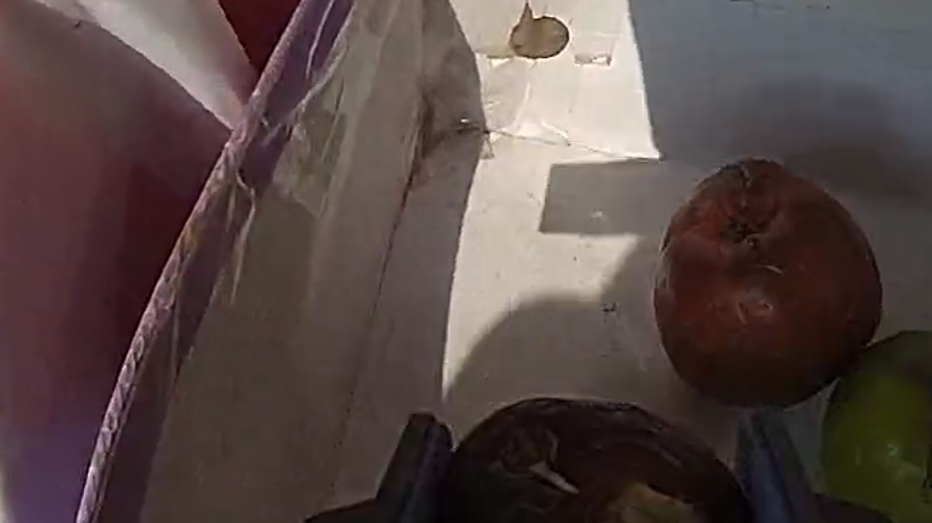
Q: If the frame stays fixed, which way must the picture move to put the brown-red fruit @ <767, 284> in the centre, left or right?
A: left
Q: Placing a thin print of this photo face up on a lightbox and looking down, which side would the brown-red fruit @ <767, 284> appear on: left or right?
A: right
